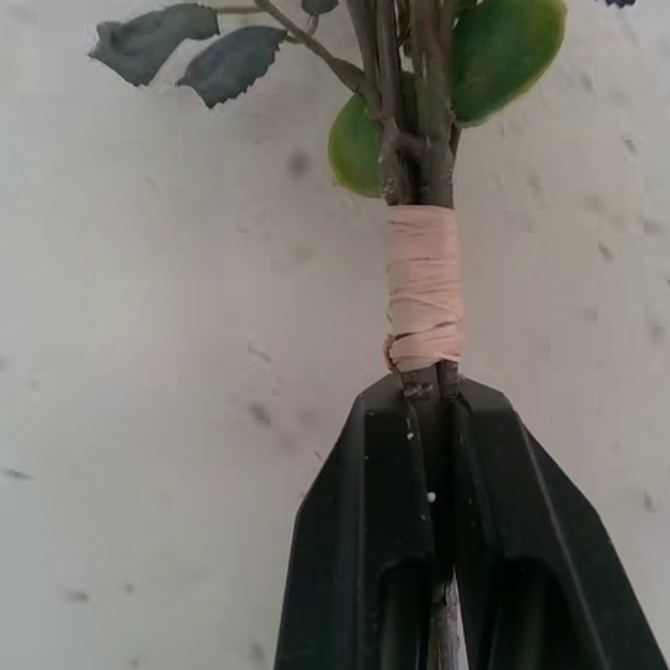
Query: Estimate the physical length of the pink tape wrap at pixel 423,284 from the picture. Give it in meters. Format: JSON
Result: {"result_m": 0.026}
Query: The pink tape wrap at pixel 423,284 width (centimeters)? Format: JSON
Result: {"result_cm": 1.1}
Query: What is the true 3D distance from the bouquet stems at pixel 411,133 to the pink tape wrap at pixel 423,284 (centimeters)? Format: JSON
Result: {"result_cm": 2.5}
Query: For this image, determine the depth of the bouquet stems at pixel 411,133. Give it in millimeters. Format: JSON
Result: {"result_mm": 94}
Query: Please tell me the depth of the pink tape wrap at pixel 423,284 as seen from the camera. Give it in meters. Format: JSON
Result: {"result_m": 0.093}
